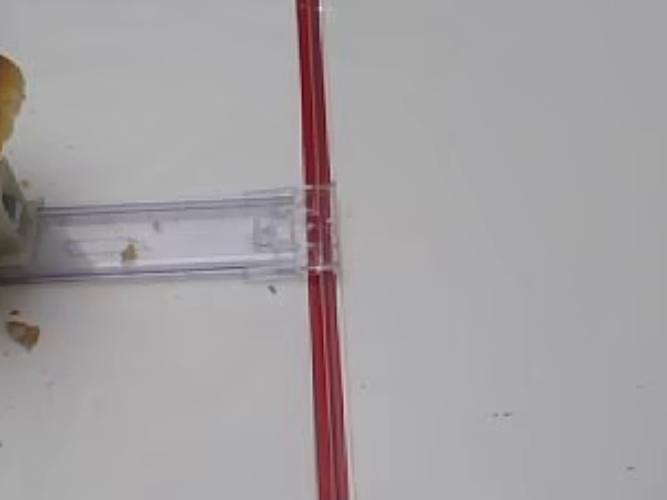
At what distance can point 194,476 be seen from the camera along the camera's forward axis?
1.125 feet

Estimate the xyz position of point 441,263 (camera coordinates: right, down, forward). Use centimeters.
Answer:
(3.8, 0.5, 38.5)

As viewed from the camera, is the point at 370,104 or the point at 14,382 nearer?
the point at 14,382

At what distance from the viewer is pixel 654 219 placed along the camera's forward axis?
39.7cm

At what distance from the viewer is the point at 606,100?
429 mm

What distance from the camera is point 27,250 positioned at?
1.250 feet

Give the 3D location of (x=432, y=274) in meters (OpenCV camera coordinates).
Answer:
(0.035, 0.008, 0.383)

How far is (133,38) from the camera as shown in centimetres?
45.0

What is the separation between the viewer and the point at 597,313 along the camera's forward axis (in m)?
0.375

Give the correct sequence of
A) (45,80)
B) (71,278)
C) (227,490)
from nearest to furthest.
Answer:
(227,490) → (71,278) → (45,80)

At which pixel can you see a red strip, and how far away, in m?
(320, 278), 0.382 m

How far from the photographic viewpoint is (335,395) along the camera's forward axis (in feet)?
1.173

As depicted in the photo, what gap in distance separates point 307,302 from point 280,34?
134 mm

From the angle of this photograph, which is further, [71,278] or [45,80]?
[45,80]

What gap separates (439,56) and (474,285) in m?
0.111

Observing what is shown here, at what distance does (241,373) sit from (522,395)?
0.093 meters

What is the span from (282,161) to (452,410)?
0.119 meters

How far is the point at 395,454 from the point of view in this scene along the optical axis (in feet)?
1.136
